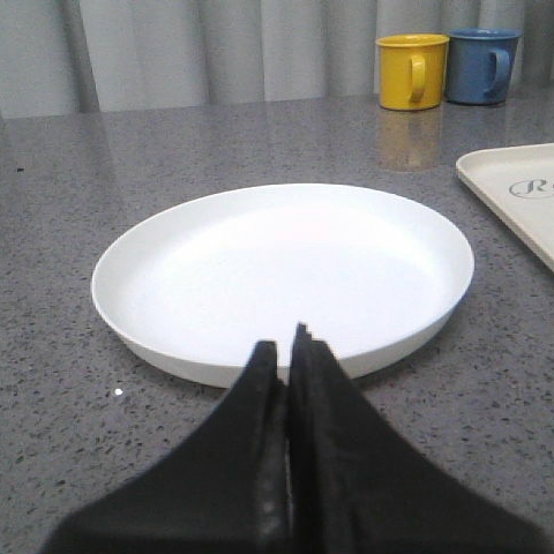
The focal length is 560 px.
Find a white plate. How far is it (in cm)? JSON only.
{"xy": [219, 274], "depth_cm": 30.9}
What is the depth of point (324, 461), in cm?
7.5
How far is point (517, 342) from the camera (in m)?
0.240
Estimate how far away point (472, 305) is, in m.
0.267
